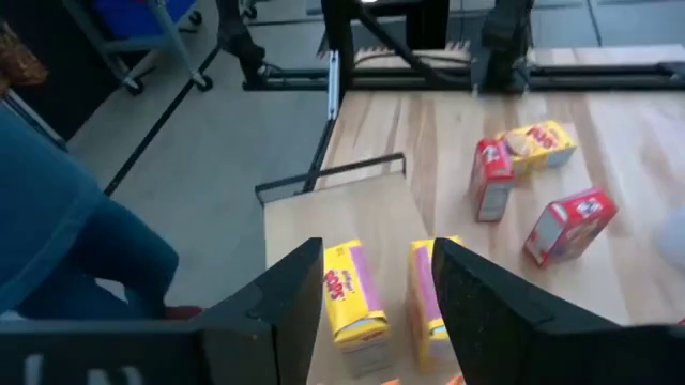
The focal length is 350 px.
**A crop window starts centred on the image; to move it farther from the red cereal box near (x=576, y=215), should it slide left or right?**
left

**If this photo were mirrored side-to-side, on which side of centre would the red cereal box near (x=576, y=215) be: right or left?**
left

